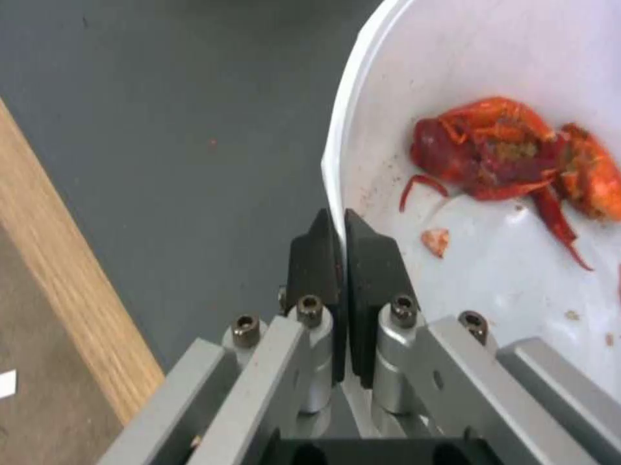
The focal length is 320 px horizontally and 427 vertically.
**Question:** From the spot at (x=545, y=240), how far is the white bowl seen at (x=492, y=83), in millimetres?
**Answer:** about 87 millimetres

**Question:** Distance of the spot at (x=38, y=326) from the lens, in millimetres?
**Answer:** about 176 millimetres

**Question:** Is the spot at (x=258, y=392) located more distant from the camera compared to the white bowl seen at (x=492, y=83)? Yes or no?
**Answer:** no

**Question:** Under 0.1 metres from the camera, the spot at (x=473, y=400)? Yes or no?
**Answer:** yes

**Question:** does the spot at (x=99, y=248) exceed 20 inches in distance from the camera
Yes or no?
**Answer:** no

